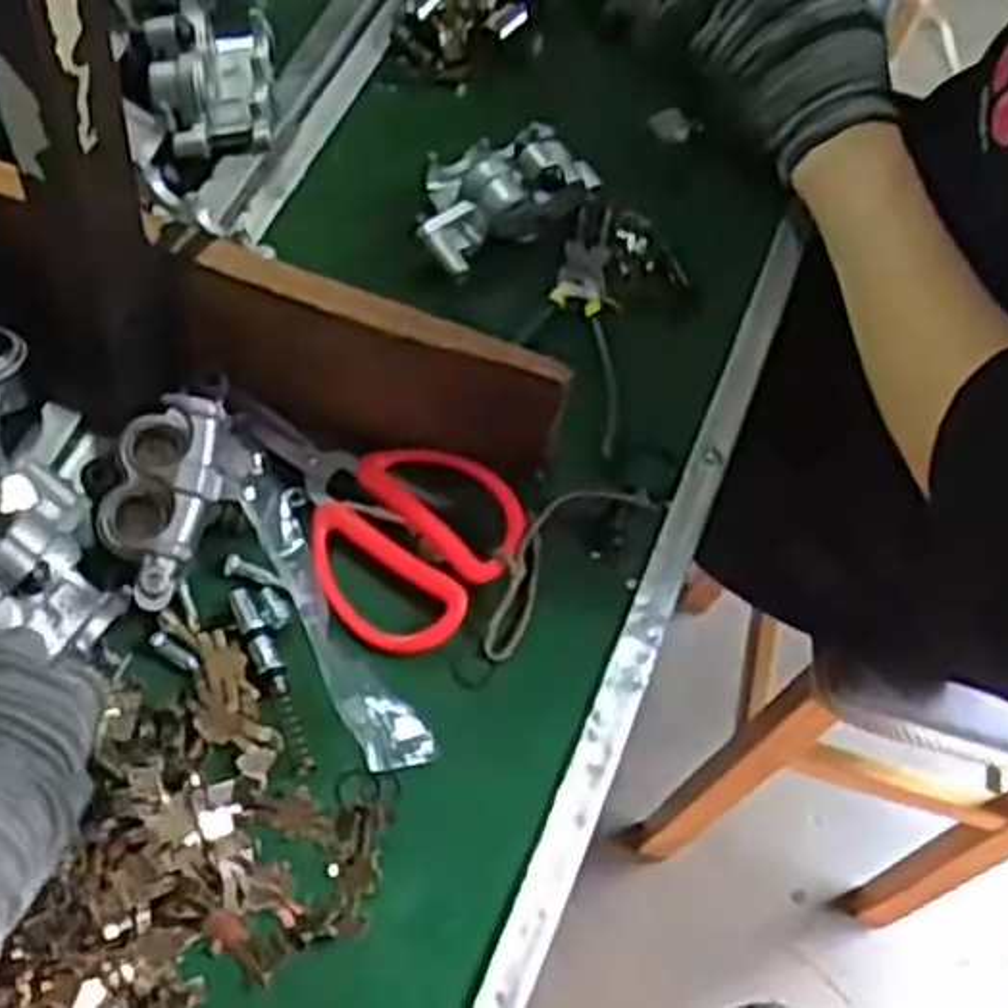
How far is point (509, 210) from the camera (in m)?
0.64
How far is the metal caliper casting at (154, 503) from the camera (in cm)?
54.5
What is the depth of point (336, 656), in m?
0.55
